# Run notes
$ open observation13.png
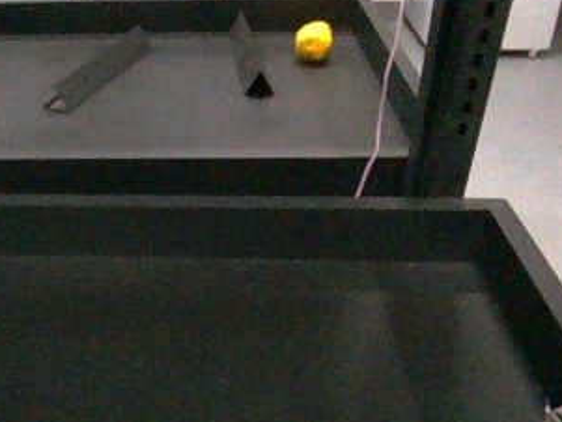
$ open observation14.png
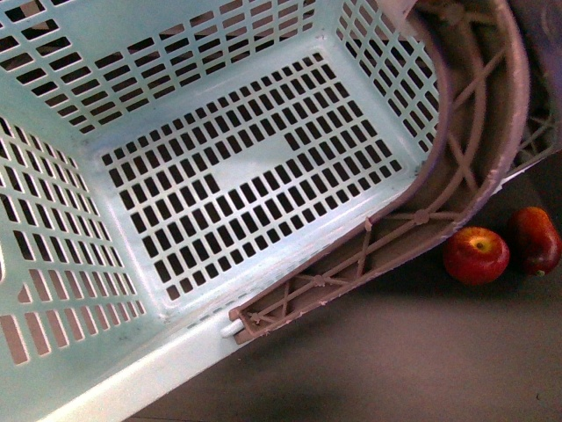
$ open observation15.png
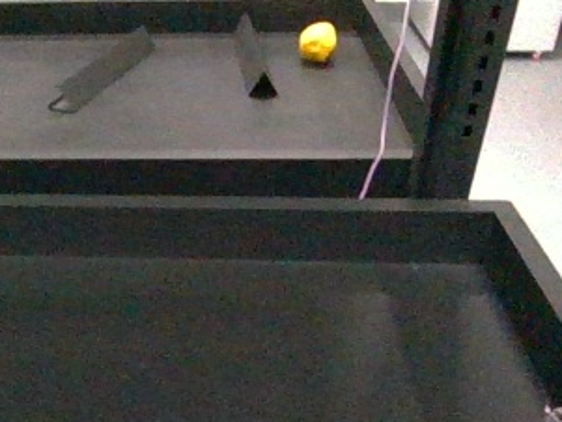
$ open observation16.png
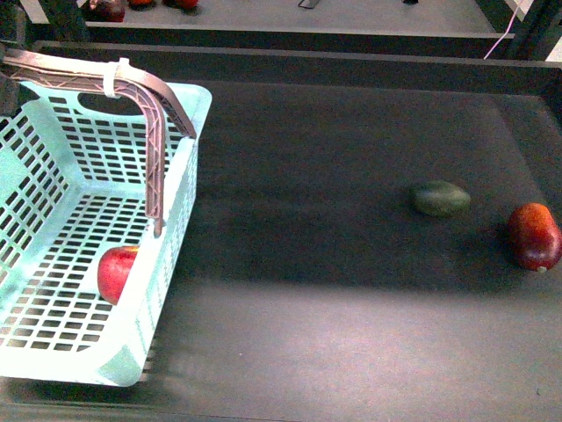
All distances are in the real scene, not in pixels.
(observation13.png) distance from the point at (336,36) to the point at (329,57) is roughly 0.126 m
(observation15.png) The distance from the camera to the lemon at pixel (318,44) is 1.433 m.
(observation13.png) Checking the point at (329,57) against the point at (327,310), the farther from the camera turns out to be the point at (329,57).
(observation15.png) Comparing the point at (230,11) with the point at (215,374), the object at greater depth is the point at (230,11).
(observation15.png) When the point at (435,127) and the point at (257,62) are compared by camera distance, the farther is the point at (257,62).
